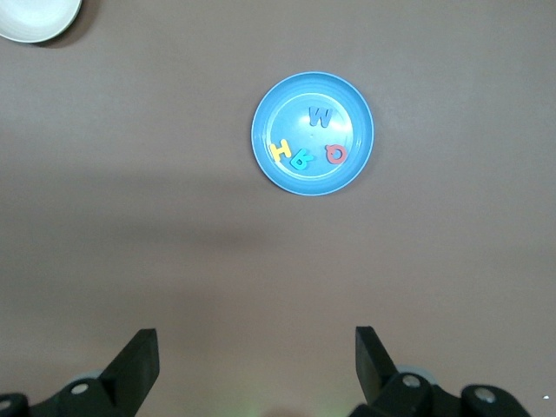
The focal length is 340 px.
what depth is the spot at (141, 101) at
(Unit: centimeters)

approximately 57.2 centimeters

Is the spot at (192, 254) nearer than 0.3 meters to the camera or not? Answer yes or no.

no

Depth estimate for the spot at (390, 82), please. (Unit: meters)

approximately 0.545 meters

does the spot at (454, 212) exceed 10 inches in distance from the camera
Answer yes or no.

yes

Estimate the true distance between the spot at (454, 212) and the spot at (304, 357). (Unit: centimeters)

approximately 38.8 centimeters

